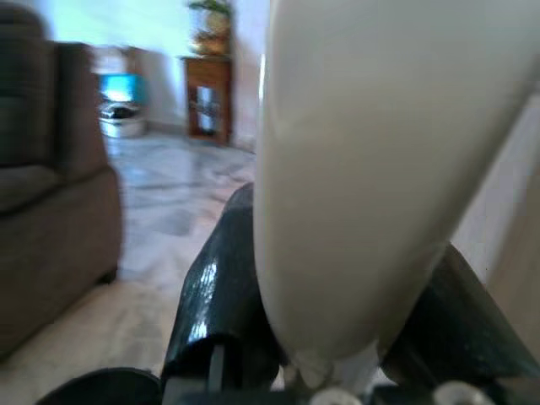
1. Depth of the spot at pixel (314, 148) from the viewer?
2.3 inches
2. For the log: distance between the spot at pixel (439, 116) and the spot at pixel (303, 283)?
1.6 inches
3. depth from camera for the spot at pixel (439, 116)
2.1 inches
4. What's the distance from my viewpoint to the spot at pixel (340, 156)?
2.3 inches
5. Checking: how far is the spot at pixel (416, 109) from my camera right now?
2.1 inches
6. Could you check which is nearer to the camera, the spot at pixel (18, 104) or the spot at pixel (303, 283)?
the spot at pixel (303, 283)
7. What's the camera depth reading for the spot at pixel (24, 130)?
32.6 inches
